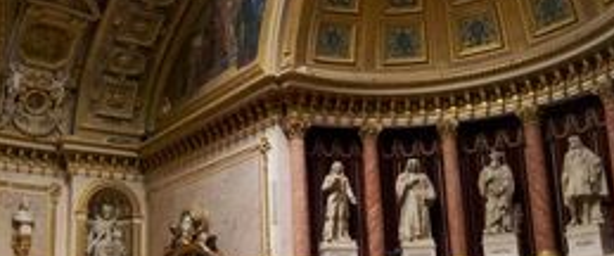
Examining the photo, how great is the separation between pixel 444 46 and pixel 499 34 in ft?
4.41

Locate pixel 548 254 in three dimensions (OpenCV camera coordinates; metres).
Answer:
(5.30, 2.81, 16.90)

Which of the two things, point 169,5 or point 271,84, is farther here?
point 169,5

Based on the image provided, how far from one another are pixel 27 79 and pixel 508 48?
13845 millimetres

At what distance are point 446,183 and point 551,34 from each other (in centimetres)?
423

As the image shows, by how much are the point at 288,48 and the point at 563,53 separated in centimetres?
635

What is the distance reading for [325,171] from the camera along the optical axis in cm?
1925

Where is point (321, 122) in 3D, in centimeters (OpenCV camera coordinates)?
(32, -14, 1883)

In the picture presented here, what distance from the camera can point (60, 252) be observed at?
21718 millimetres

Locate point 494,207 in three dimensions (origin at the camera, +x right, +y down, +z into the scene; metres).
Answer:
(4.39, 1.89, 18.05)

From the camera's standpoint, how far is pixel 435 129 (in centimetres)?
1945

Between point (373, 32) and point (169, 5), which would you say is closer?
point (373, 32)

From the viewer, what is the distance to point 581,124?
1804cm

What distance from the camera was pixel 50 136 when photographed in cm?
2234

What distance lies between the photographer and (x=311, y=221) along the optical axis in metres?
18.5

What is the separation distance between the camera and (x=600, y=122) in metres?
17.5

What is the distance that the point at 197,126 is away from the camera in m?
20.8

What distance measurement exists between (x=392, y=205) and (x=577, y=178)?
14.6 ft

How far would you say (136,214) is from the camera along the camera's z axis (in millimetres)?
23210

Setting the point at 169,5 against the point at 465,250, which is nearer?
the point at 465,250

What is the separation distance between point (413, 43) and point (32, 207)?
11.9 meters
